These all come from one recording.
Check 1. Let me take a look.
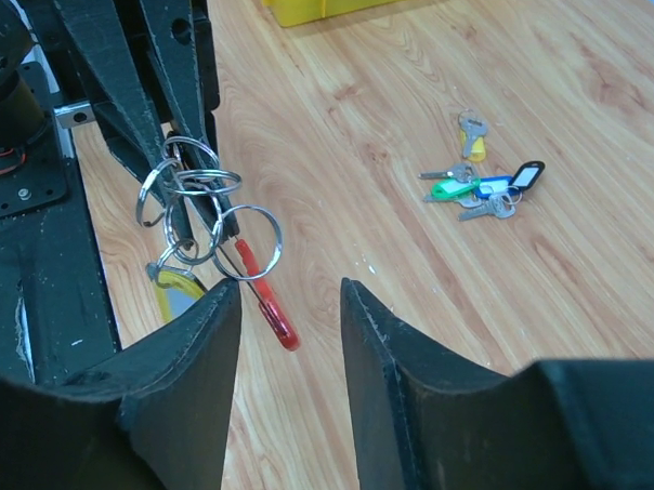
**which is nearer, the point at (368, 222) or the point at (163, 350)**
the point at (163, 350)

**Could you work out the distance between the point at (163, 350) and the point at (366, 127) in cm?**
42.0 cm

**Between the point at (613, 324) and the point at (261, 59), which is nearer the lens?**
the point at (613, 324)

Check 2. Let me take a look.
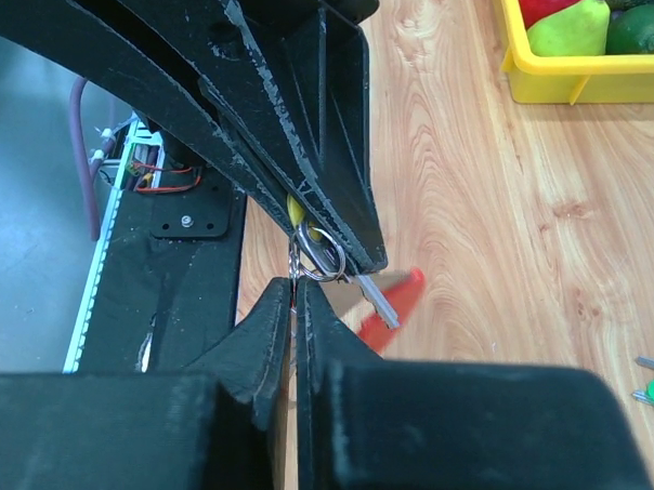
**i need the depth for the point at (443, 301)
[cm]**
37.7 cm

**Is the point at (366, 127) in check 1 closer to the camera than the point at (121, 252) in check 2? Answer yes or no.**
no

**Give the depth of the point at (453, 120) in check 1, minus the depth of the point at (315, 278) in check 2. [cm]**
34.2 cm

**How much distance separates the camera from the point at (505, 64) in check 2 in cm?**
47.3 cm

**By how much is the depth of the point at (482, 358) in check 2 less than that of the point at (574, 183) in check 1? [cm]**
10.1 cm

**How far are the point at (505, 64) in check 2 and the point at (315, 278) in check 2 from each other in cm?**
42.0 cm

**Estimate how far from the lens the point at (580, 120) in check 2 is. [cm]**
46.3 cm

